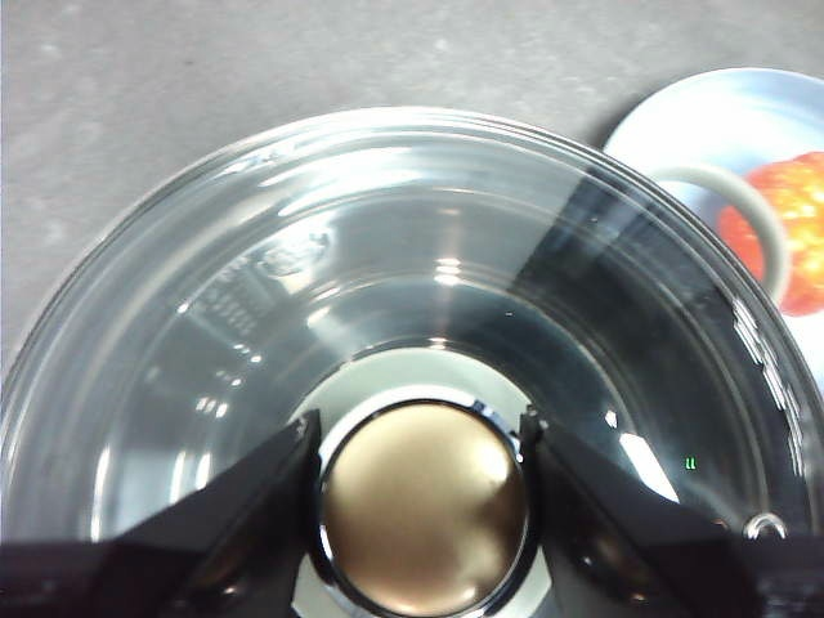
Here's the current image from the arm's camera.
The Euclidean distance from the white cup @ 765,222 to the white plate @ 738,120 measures 18.5 centimetres.
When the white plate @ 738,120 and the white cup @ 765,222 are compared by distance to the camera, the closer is the white cup.
